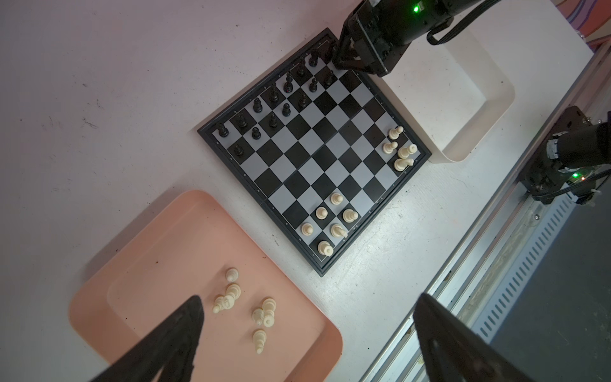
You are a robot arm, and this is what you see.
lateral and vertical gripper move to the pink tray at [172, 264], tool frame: 17.3cm to the left / 12.0cm down
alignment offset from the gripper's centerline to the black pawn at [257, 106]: 6.4cm to the left / 5.0cm up
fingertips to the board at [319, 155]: 23.5cm
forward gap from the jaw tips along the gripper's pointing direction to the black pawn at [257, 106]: 25.5cm
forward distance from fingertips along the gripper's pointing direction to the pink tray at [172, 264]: 14.9cm
